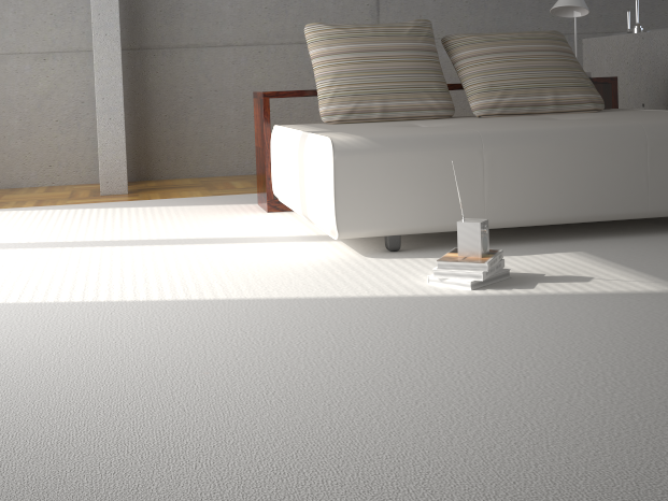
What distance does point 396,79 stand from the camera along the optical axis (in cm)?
538

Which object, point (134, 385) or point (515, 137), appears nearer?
point (134, 385)

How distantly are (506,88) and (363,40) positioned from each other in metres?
0.86

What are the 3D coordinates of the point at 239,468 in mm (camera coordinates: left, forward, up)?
(191, 1965, -431)

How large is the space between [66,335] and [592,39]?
18.1ft

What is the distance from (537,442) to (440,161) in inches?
87.1

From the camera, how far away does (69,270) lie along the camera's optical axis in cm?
406

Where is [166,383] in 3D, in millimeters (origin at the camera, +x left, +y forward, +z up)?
(436, 2510, -342)

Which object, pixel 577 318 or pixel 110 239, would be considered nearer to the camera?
pixel 577 318

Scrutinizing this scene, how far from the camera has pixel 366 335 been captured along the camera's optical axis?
2912 millimetres

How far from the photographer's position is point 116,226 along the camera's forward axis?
529cm

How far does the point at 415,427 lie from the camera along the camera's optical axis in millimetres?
2168

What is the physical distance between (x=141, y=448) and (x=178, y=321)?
1.08 m

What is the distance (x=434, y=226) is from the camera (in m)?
4.19

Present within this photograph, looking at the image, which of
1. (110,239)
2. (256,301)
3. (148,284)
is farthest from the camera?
(110,239)

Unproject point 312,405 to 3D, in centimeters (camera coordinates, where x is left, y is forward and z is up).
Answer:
(5, 232, -36)

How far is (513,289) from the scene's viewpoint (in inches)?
136

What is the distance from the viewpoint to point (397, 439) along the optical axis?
6.90 ft

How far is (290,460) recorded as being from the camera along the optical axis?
2.00 metres

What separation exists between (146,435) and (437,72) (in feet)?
12.4

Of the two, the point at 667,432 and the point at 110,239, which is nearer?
the point at 667,432

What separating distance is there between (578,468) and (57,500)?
995mm

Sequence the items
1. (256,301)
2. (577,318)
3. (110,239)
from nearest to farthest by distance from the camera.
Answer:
(577,318) < (256,301) < (110,239)
